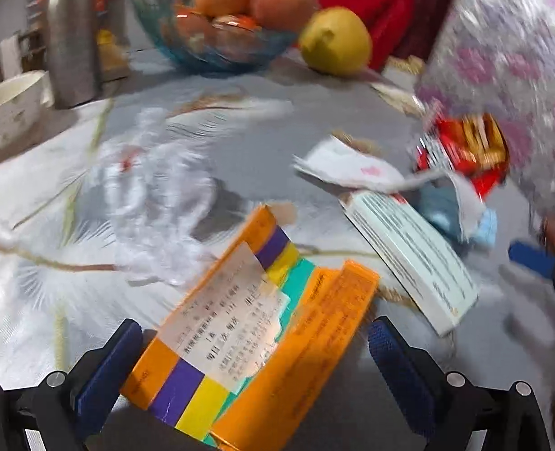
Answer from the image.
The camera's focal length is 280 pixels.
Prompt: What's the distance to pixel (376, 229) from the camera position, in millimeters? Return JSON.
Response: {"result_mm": 163}

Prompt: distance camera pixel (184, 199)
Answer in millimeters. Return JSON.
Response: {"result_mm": 137}

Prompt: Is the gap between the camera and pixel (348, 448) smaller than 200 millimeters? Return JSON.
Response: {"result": true}

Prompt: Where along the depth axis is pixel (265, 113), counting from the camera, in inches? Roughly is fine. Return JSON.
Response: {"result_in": 10}

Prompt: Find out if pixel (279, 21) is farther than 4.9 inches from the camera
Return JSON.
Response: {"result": true}

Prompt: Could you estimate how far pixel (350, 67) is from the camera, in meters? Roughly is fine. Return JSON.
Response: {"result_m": 0.39}

